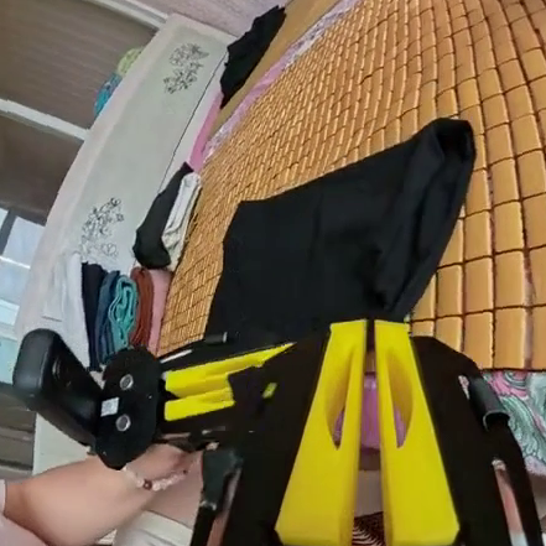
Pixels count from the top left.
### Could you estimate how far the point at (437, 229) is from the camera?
241 mm

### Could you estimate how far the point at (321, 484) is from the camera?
61 mm

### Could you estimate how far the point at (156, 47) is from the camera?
1623 mm

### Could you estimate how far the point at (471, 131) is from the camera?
243 mm

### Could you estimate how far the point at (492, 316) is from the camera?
184 mm

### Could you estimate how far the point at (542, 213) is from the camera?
173 mm

